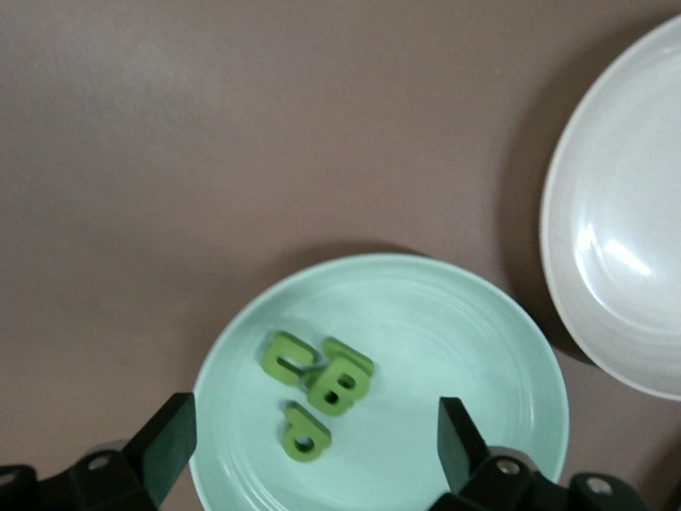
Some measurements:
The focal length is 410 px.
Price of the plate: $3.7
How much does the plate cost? It costs $3.7.
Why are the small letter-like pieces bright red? They aren't red; the small letter-like pieces are green.
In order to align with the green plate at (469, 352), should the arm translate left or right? right
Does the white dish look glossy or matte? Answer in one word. Glossy
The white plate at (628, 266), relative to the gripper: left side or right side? right
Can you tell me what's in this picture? A robot gripper is positioned over a pale green plate holding a few green letter-shaped pieces, with part of a white dish nearby on a brownish surface.
